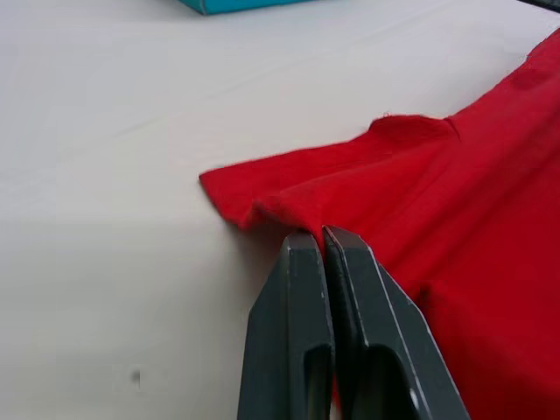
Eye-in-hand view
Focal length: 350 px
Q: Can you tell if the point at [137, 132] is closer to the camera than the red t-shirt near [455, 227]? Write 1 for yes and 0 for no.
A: 0
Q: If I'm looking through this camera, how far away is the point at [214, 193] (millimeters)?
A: Around 152mm.
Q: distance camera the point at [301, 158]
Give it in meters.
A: Around 0.165m.
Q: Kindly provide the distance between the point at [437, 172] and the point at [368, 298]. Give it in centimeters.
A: Around 11.4cm.
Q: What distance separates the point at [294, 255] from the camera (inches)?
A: Around 2.8in.
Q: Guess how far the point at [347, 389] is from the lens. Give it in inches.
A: Around 2.4in.
